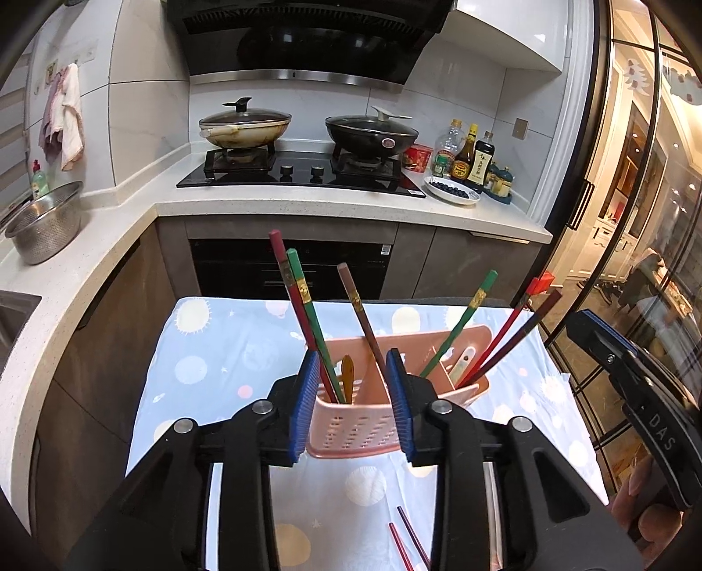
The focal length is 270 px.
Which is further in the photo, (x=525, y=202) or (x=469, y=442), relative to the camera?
(x=525, y=202)

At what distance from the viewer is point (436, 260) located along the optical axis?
2.728ft

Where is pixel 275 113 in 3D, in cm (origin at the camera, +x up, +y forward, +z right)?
(57.8, 75.3, -25.5)

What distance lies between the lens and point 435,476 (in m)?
0.249

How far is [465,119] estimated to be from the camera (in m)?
1.052

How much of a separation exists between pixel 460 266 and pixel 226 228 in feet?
2.411

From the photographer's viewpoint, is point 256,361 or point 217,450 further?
point 256,361

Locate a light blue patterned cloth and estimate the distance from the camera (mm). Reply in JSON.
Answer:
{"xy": [228, 347], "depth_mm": 346}

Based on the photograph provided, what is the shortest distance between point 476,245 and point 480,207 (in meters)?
0.159

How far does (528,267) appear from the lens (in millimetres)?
923

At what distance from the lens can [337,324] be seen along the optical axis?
0.401 meters

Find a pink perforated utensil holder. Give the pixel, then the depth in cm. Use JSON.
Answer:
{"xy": [357, 428], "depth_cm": 20.5}

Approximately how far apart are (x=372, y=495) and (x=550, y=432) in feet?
0.990

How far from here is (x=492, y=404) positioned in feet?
1.103

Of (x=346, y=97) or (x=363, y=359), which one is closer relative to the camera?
(x=363, y=359)

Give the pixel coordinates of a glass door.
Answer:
(636, 219)

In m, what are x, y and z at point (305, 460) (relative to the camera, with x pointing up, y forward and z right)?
(-0.194, 0.250, -0.051)

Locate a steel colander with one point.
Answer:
(46,222)

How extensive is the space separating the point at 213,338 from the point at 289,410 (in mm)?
327

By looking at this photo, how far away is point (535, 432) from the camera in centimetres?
5.9

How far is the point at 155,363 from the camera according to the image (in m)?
0.296

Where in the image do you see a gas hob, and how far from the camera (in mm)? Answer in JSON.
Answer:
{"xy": [302, 173], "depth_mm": 787}
